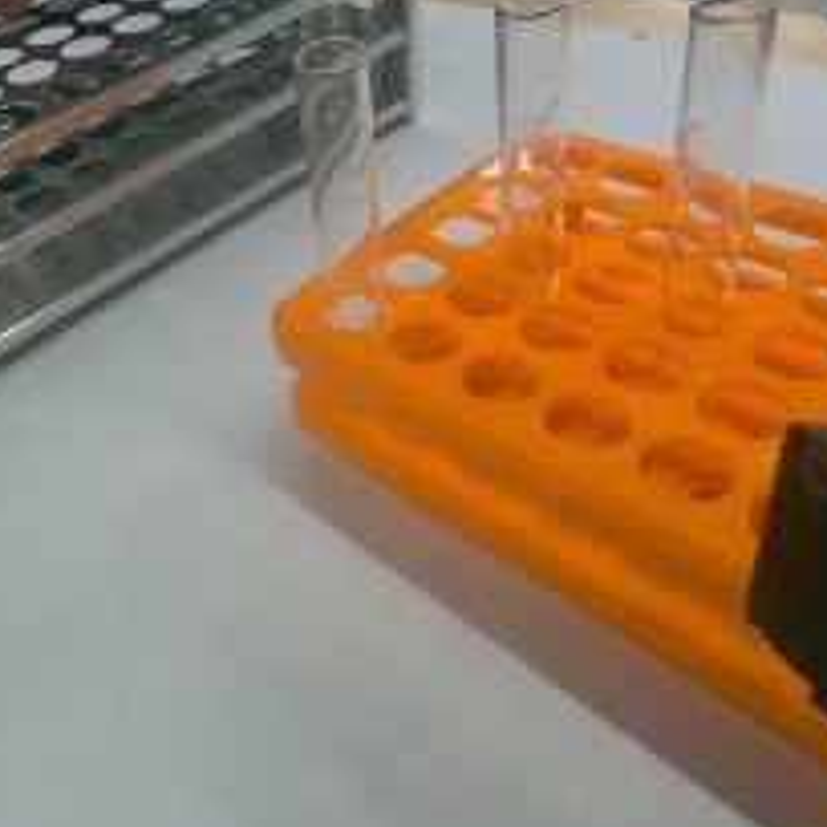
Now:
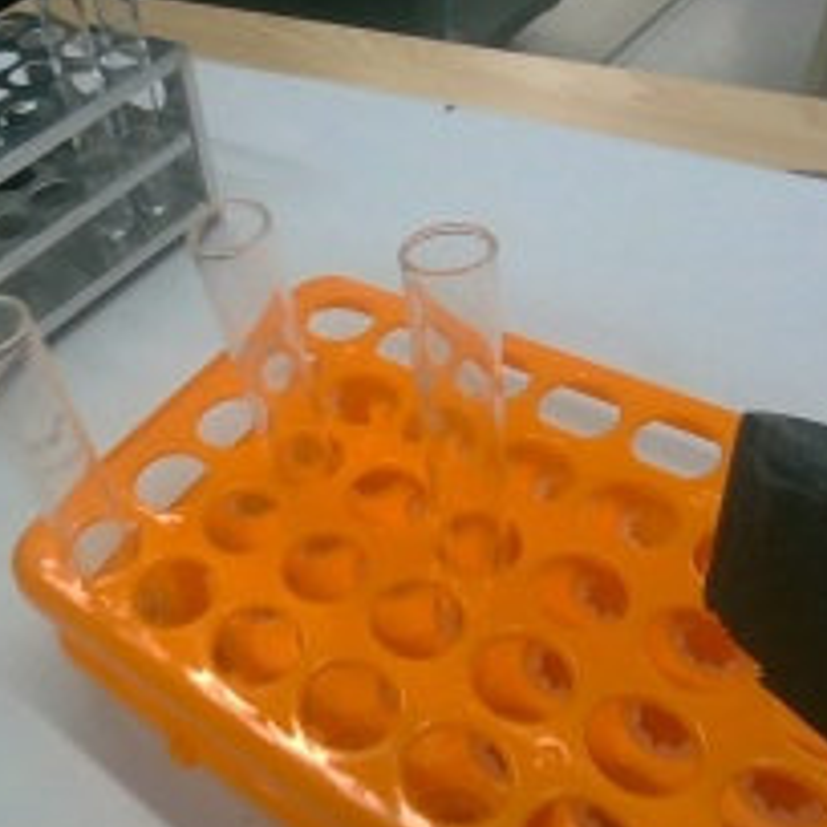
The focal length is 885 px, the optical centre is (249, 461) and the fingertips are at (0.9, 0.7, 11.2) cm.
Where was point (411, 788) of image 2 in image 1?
[643, 473]
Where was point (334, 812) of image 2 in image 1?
[571, 496]
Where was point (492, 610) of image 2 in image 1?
[716, 364]
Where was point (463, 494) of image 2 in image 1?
[684, 285]
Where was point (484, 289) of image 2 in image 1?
[748, 46]
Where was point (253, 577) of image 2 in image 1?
[494, 335]
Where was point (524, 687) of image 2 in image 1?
[746, 418]
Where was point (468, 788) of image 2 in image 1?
[693, 475]
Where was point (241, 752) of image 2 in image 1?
[478, 471]
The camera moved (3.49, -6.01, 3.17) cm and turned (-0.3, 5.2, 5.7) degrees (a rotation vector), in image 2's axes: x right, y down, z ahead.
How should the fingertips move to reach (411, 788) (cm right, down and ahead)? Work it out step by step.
In image 1: (643, 473)
Lens distortion: small
Corrected for the turn = (643, 473) rotated by (0.3, -5.2, -5.7) degrees = (549, 434)
Parallax in y = 434 − 788 = -354 px
Pixels from centre = 434 − 461 = -27 px
Depth = (focal length × move down − pixels from centre × move ahead) / parallax = (885 × (-6.01) − (-27) × 3.17) / (-354) = (-5318.85 − (-85.59)) / (-354) = -5233.26 / (-354) = 14.8 cm
Right of the camera = (x − centre x) × depth / focal length = (411 − 249) × 14.8 / 885 = 2.7 cm
Down from the camera = (y − centre y) × depth / focal length = (788 − 461) × 14.8 / 885 = 5.5 cm
From the fingertips = (right, down, depth) − fingertips = (2.7, 5.5, 14.8) − (0.9, 0.7, 11.2) = (1.8, 4.8, 3.6) cm
Between the fingers? no
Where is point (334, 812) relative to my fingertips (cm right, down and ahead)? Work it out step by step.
In image 1: (571, 496)
Lens distortion: small
Corrected for the turn = (571, 496) rotated by (0.3, -5.2, -5.7) degrees = (484, 463)
Parallax in y = 463 − 812 = -349 px
Pixels from centre = 463 − 461 = 2 px
Depth = (focal length × move down − pixels from centre × move ahead) / parallax = (885 × (-6.01) − 2 × 3.17) / (-349) = (-5318.85 − 6.34) / (-349) = -5325.19 / (-349) = 15.3 cm
Right of the camera = (x − centre x) × depth / focal length = (334 − 249) × 15.3 / 885 = 1.5 cm
Down from the camera = (y − centre y) × depth / focal length = (812 − 461) × 15.3 / 885 = 6.1 cm
From the fingertips = (right, down, depth) − fingertips = (1.5, 6.1, 15.3) − (0.9, 0.7, 11.2) = (0.6, 5.4, 4.1) cm
Between the fingers? no
